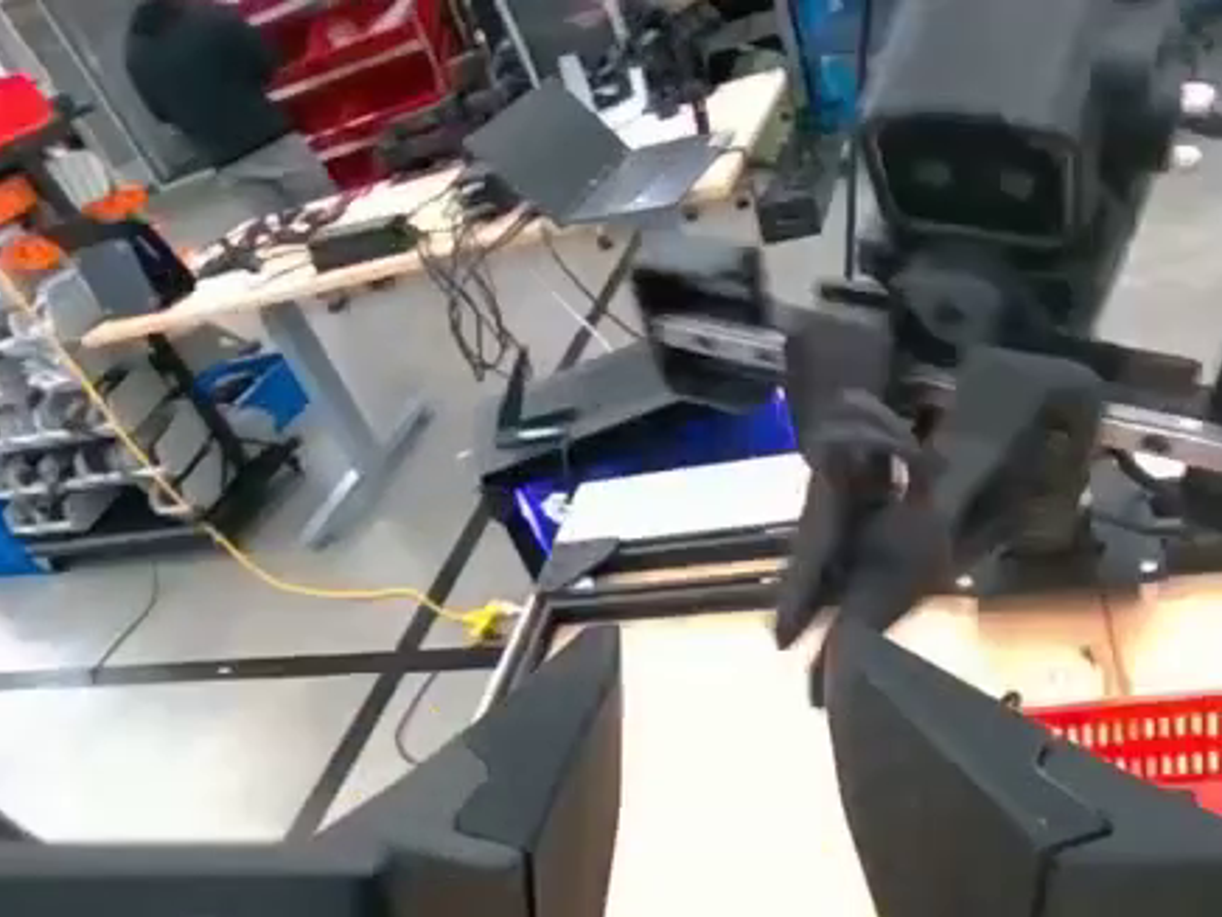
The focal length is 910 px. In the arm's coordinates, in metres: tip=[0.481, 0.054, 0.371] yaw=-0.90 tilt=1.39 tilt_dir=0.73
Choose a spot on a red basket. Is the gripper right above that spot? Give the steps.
Red basket: pixel (1192, 744)
Spot straight below the gripper: below the image
Error right in the image ~ 0.165 m
Error up in the image ~ 0.234 m
Image right, in the arm's axes = (cos(yaw), sin(yaw)) = (cos(-0.90), sin(-0.90)) = (0.622, -0.783)
Image up, in the arm's axes = (-sin(yaw), cos(yaw)) = (0.783, 0.622)
Move = error right * image right + error up * image up = 0.165 * (0.622, -0.783) + 0.234 * (0.783, 0.622) = (0.286, 0.016) m
Goal = tip + move = (0.481, 0.054) + (0.286, 0.016) = (0.767, 0.070) m
Length of the move = sqrt(0.286**2 + 0.016**2) = 0.286 m
Lined up (within 0.02 m)? 0.286 >= 0.02, so no
